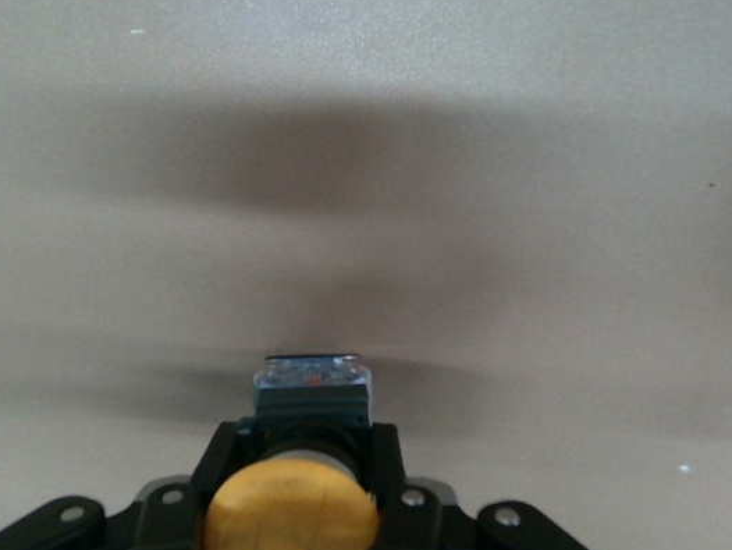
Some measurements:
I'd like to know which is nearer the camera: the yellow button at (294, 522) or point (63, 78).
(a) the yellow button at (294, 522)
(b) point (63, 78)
a
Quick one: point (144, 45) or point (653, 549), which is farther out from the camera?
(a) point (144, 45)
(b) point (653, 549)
b
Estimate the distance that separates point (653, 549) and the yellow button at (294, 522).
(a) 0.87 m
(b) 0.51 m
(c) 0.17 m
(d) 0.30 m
c
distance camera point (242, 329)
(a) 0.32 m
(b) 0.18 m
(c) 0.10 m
b
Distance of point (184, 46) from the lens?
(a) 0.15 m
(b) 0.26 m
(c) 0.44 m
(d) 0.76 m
a
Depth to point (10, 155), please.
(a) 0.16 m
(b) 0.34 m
a
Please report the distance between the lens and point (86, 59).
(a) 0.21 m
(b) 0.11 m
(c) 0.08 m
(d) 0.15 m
d
